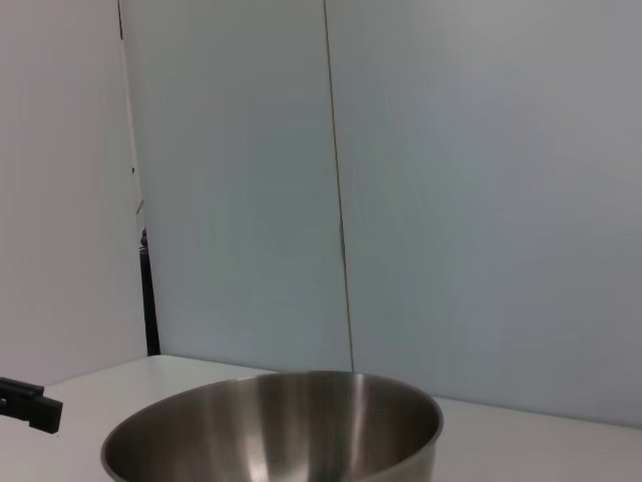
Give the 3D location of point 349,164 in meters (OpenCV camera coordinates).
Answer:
(0.027, -0.095, 0.739)

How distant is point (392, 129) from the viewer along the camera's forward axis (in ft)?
2.28

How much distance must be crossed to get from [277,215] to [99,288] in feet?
1.10

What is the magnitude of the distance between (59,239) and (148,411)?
51.7 centimetres

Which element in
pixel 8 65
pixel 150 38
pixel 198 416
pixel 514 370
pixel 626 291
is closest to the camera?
pixel 198 416

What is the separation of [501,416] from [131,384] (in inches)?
20.58

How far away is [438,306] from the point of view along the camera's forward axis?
69.2 cm

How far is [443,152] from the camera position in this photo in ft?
2.16

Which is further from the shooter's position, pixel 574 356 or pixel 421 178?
pixel 421 178

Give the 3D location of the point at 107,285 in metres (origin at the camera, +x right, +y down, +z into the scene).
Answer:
(-0.347, 0.068, 0.965)

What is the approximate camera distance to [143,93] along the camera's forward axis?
94.9cm

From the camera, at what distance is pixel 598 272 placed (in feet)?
1.90

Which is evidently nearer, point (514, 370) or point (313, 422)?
point (313, 422)

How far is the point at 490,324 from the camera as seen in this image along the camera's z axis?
2.152ft

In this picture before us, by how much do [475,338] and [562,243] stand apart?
0.471 feet

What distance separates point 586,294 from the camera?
0.59 m

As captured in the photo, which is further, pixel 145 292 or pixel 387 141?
pixel 145 292

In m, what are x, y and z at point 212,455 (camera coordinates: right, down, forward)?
(-0.093, 0.171, 0.491)

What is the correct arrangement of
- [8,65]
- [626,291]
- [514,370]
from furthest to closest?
[8,65] → [514,370] → [626,291]

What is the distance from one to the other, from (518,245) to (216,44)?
496 mm

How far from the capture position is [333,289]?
0.78m

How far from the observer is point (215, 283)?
0.92 metres

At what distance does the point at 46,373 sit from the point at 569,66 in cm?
79.6
